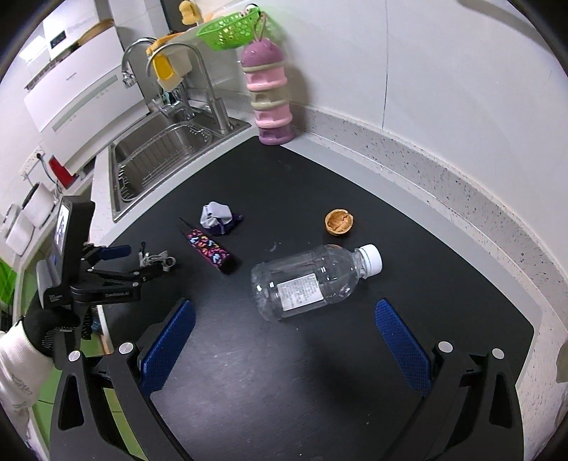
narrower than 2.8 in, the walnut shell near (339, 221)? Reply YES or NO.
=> YES
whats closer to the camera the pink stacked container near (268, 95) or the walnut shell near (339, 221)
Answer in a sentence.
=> Between the pink stacked container near (268, 95) and the walnut shell near (339, 221), the one closer to the camera is the walnut shell.
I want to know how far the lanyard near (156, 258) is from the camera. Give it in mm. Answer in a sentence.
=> From where the picture was taken, the lanyard near (156, 258) is about 282 mm away.
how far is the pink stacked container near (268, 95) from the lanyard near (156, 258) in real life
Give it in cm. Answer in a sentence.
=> The vector from the lanyard near (156, 258) to the pink stacked container near (268, 95) has a length of 32.6 cm.
